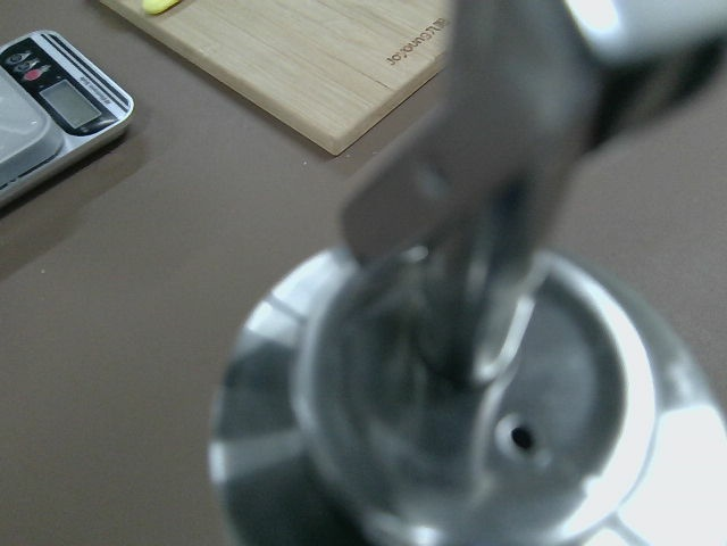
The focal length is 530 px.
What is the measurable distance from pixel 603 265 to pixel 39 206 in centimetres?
36.8

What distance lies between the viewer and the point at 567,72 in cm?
6.9

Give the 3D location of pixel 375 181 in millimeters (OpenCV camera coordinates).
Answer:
(2, -20, 116)

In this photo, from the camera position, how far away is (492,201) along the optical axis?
90 mm

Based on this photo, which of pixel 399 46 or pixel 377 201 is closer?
pixel 377 201

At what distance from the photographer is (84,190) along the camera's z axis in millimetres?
360

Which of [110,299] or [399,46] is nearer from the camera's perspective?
[110,299]

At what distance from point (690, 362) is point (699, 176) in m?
0.153

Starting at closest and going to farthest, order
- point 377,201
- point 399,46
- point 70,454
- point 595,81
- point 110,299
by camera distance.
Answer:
point 595,81
point 377,201
point 70,454
point 110,299
point 399,46

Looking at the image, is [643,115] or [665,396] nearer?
[643,115]

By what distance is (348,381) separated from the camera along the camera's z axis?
0.149m

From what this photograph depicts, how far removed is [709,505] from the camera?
138 mm

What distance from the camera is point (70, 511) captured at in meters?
0.254

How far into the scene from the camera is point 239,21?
43.0 centimetres

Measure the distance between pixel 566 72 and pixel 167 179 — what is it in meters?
0.338

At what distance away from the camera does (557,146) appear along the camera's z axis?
3.02 inches

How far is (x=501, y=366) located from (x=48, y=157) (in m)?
0.331

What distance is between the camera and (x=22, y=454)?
10.57 inches

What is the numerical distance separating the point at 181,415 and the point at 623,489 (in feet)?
0.719

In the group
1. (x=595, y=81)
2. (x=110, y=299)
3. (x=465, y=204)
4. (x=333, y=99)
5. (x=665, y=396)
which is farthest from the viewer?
(x=333, y=99)

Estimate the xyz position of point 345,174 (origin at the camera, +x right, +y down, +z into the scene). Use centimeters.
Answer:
(-1.3, -6.7, 36.2)

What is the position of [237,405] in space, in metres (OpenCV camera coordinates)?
(-0.039, 0.041, 0.161)

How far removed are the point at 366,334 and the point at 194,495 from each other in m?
0.159
